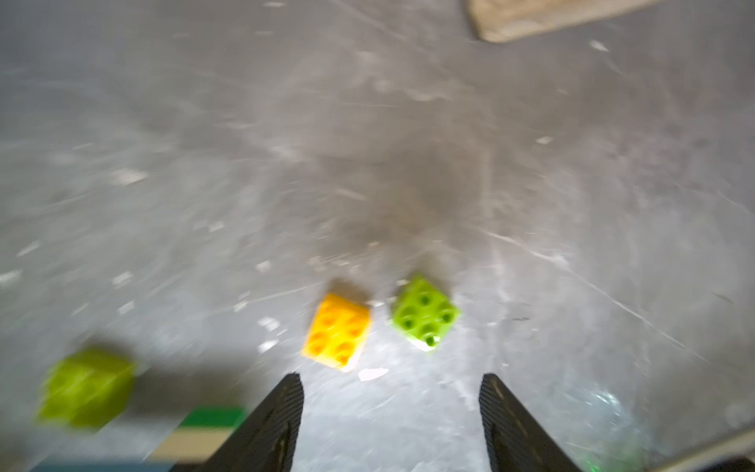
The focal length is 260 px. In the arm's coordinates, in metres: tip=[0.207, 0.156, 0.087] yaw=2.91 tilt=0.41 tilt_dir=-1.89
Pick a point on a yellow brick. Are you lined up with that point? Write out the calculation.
Yellow brick: at (336, 336)
Spot straight below the gripper: (383, 307)
Gap right in the image ≈ -0.029 m
Gap up in the image ≈ -0.010 m
Image right, in the arm's axes = (cos(yaw), sin(yaw)) = (cos(2.91), sin(2.91)) = (-0.973, 0.230)
Image up, in the arm's axes = (-sin(yaw), cos(yaw)) = (-0.230, -0.973)
Move = gap right · image right + gap up · image up = -0.029 · (-0.973, 0.230) + (-0.010) · (-0.230, -0.973) = (0.031, 0.003) m
New position = tip + move = (0.207, 0.156) + (0.031, 0.003) = (0.238, 0.159) m
Length of the move = √(0.031² + 0.003²) = 0.031 m
Lined up (within 0.02 m)? 0.031 ≥ 0.02, so no
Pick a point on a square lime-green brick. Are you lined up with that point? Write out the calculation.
Square lime-green brick: at (426, 315)
Spot straight below the gripper: (383, 307)
Gap right in the image ≈ 0.026 m
Gap up in the image ≈ 0.002 m
Image right, in the arm's axes = (cos(yaw), sin(yaw)) = (cos(2.91), sin(2.91)) = (-0.973, 0.230)
Image up, in the arm's axes = (-sin(yaw), cos(yaw)) = (-0.230, -0.973)
Move = gap right · image right + gap up · image up = 0.026 · (-0.973, 0.230) + 0.002 · (-0.230, -0.973) = (-0.026, 0.004) m
New position = tip + move = (0.207, 0.156) + (-0.026, 0.004) = (0.181, 0.160) m
Length of the move = √((-0.026)² + 0.004²) = 0.026 m
Lined up (within 0.02 m)? 0.026 ≥ 0.02, so no
